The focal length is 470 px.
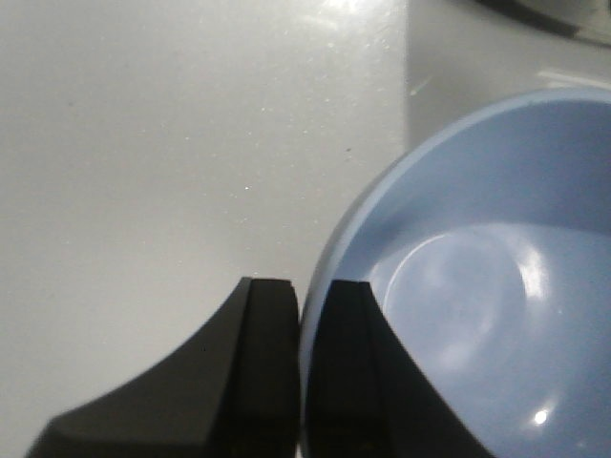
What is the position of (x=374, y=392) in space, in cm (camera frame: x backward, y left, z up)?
(-7.7, -1.1, -3.0)

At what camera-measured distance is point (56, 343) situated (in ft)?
0.699

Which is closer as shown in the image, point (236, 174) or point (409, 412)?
point (409, 412)

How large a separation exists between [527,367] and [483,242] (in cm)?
4.5

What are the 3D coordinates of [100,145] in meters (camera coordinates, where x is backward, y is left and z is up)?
(-0.212, 0.093, 0.028)

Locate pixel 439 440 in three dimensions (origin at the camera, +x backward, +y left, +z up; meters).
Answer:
(-0.068, -0.019, -0.033)

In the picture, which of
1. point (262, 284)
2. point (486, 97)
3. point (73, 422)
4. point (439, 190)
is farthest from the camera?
point (486, 97)

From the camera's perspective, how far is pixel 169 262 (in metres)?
0.212

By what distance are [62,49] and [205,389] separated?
0.645ft

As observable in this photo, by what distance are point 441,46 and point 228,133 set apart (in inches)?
3.93

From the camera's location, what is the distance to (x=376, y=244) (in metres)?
0.148

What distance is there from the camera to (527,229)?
16.0cm

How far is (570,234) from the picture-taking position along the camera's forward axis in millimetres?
158

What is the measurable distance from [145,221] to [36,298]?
60 millimetres

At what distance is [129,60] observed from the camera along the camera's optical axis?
211 millimetres

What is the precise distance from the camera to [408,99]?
203 mm

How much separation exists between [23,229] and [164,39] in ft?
0.350

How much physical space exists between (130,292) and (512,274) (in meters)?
0.159

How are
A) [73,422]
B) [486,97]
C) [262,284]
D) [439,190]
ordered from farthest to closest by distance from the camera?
[486,97] → [439,190] → [262,284] → [73,422]

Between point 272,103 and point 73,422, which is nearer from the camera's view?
point 73,422

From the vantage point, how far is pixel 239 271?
210 mm

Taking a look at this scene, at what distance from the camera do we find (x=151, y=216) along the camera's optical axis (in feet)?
0.694
